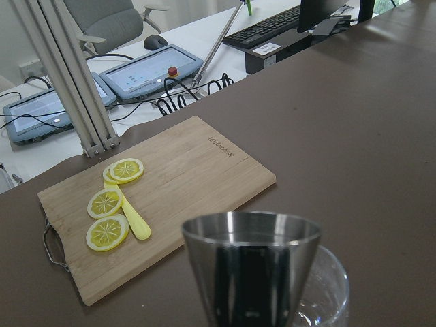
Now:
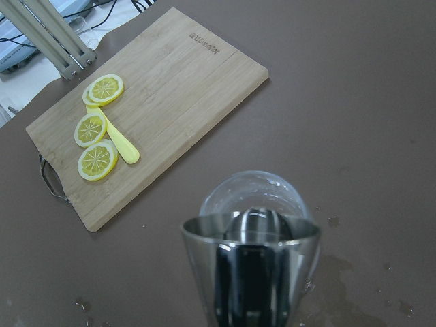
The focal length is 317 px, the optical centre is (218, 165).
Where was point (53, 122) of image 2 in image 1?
[67, 192]
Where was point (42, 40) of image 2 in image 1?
[79, 117]
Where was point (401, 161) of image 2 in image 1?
[395, 269]
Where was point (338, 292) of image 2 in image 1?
out of view
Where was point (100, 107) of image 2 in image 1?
[118, 184]
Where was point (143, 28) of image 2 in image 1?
[166, 127]
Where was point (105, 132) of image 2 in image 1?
[120, 207]
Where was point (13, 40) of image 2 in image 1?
[37, 118]
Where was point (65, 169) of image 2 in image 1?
[71, 237]
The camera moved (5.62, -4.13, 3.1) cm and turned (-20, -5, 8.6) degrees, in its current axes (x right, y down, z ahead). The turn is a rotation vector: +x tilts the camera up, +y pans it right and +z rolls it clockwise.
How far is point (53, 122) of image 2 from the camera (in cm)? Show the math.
Same point in image 1: (67, 192)
Lens distortion: small
With the camera's turn undone = (67, 192) rotated by (20, 5, -8.6) degrees = (95, 101)
Shift in x = 95 − 53 = 42 px
Pixels from centre = 95 − 218 = -123 px
Depth = (focal length × move right − pixels from centre × move ahead) ÷ shift = (317 × 5.62 − (-123) × 3.1) ÷ 42 = (1781.54 − (-381.3)) ÷ 42 = 2162.84 ÷ 42 = 51.5 cm
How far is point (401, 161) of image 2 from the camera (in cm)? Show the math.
Same point in image 1: (395, 269)
Lens distortion: small
With the camera's turn undone = (395, 269) rotated by (20, 5, -8.6) degrees = (431, 128)
Shift in y = 128 − 161 = -33 px
Pixels from centre = 128 − 165 = -37 px
Depth = (focal length × move down − pixels from centre × move ahead) ÷ shift = (317 × (-4.13) − (-37) × 3.1) ÷ (-33) = (-1309.21 − (-114.7)) ÷ (-33) = -1194.51 ÷ (-33) = 36.2 cm
